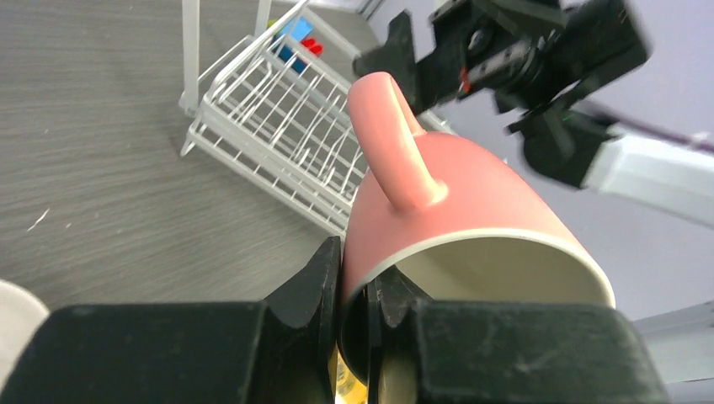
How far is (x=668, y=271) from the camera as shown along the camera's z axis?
0.607 metres

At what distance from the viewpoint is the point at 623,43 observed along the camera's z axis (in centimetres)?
28.1

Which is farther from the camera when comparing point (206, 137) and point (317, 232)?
point (317, 232)

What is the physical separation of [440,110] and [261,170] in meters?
0.493

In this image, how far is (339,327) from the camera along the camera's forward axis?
0.342ft

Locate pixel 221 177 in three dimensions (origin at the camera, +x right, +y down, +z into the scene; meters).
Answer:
(-0.165, -0.032, 0.444)

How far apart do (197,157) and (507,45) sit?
35.3 centimetres

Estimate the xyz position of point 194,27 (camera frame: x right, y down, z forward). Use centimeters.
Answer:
(-13.6, -14.7, 30.2)

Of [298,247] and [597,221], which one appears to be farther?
[597,221]

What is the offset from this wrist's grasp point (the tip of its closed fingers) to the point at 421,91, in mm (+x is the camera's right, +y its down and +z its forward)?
(58, -114, 162)

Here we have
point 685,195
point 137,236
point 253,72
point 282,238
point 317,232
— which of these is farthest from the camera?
point 253,72

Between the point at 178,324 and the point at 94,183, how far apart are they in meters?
0.410

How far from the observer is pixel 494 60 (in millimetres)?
276

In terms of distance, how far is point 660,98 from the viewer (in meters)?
0.557

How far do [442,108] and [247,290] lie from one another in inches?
23.62

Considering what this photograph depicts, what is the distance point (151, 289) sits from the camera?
0.348 metres

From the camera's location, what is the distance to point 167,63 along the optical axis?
1.544ft

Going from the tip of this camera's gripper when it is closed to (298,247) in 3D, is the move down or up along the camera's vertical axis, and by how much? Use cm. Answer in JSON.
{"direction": "down", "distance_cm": 3.9}

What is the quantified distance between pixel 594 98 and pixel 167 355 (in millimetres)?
743

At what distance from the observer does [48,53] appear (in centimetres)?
38.9

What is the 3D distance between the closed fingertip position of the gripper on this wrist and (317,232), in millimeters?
347

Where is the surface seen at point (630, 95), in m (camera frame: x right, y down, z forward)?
(0.441, -0.174, 0.580)

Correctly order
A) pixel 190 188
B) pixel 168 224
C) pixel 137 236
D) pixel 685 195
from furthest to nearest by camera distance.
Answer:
pixel 190 188 → pixel 168 224 → pixel 137 236 → pixel 685 195

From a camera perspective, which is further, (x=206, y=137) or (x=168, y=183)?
(x=206, y=137)

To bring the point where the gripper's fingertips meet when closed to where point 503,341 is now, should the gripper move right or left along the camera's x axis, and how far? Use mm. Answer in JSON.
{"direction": "right", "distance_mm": 16}

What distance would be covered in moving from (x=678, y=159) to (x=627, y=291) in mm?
477

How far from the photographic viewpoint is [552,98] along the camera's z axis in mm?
334
